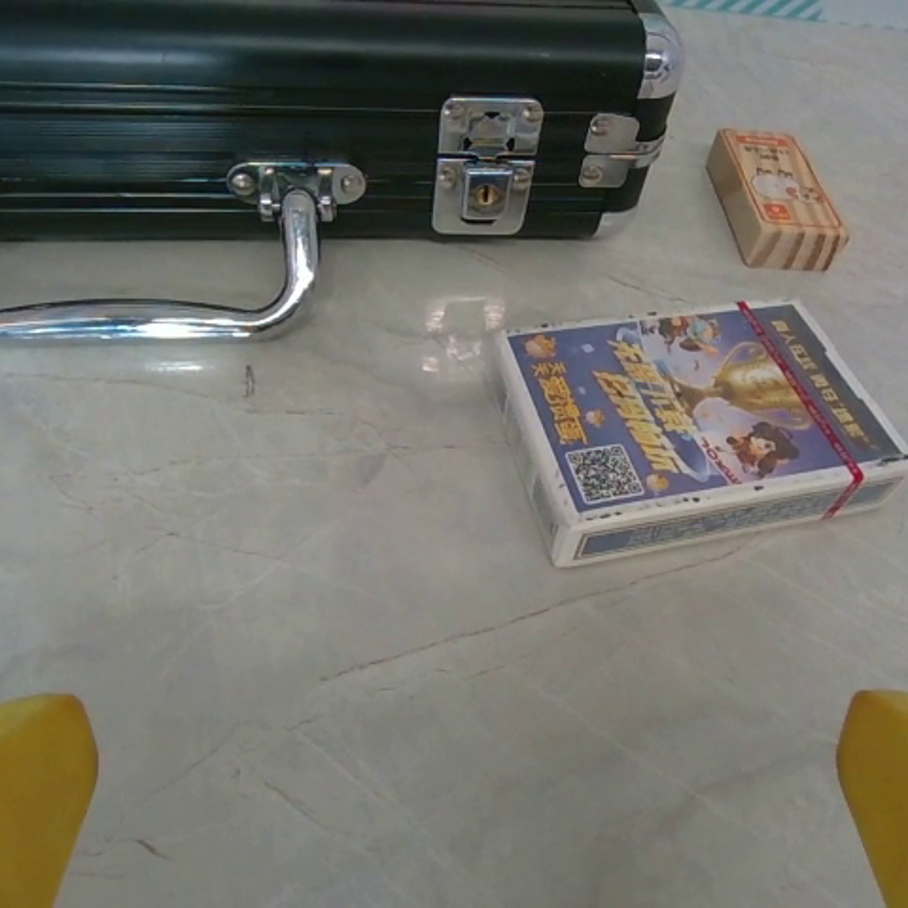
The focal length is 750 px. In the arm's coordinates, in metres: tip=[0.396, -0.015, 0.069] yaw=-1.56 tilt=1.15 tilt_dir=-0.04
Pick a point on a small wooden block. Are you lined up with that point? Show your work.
Small wooden block: at (780, 195)
Going straight down, the gripper lands at: (432, 836)
Gap right in the picture ≈ 0.109 m
Gap up in the picture ≈ 0.187 m
Picture right, in the arm's axes = (cos(yaw), sin(yaw)) = (cos(-1.56), sin(-1.56)) = (0.011, -1.000)
Picture up, in the arm's axes = (-sin(yaw), cos(yaw)) = (1.000, 0.011)
Move = gap right * picture right + gap up * picture up = 0.109 * (0.011, -1.000) + 0.187 * (1.000, 0.011) = (0.188, -0.107) m
Target = tip + move = (0.396, -0.015) + (0.188, -0.107) = (0.584, -0.122) m
Length of the move = sqrt(0.188^2 + (-0.107)^2) = 0.216 m
Lined up (within 0.02 m)? 0.216 >= 0.02, so no
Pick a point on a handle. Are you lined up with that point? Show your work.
Handle: at (99, 324)
Going straight down, the gripper lands at: (432, 836)
Gap right in the picture ≈ -0.087 m
Gap up in the picture ≈ 0.112 m
Picture right, in the arm's axes = (cos(yaw), sin(yaw)) = (cos(-1.56), sin(-1.56)) = (0.011, -1.000)
Picture up, in the arm's axes = (-sin(yaw), cos(yaw)) = (1.000, 0.011)
Move = gap right * picture right + gap up * picture up = -0.087 * (0.011, -1.000) + 0.112 * (1.000, 0.011) = (0.111, 0.088) m
Target = tip + move = (0.396, -0.015) + (0.111, 0.088) = (0.507, 0.073) m
Length of the move = sqrt(0.111^2 + 0.088^2) = 0.142 m
Lined up (within 0.02 m)? 0.142 >= 0.02, so no
